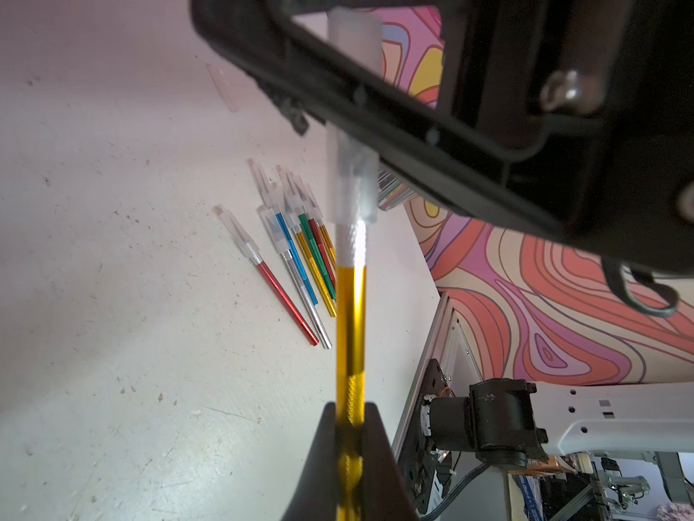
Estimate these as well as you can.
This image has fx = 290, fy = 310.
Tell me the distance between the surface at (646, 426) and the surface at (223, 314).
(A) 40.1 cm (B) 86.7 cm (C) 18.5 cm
(A)
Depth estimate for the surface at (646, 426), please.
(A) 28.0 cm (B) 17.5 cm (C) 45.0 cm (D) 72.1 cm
(A)
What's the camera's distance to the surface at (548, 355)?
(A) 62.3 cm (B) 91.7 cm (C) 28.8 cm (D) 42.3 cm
(A)
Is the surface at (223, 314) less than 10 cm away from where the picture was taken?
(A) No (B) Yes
(A)
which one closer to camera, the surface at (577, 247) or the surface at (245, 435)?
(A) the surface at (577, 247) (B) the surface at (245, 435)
(A)
